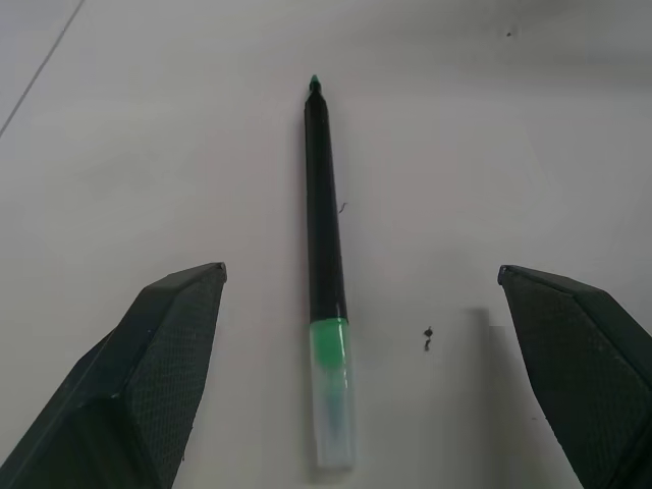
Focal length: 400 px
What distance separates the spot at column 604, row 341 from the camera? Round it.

Estimated at 6 centimeters.

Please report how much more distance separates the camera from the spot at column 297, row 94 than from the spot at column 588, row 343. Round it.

9 centimeters behind.

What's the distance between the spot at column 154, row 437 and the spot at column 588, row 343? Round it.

About 7 centimeters apart.

